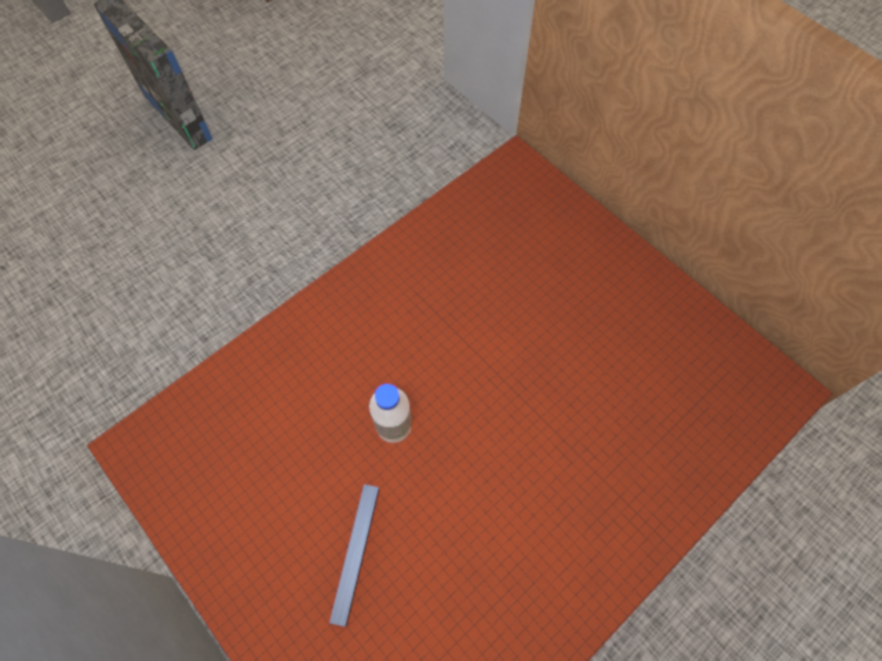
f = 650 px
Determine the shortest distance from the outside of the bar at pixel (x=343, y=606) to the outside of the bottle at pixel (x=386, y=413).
67mm

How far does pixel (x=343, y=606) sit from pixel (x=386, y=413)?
238mm

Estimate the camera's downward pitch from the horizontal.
64°

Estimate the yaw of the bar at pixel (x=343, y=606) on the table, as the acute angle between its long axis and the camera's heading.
12°

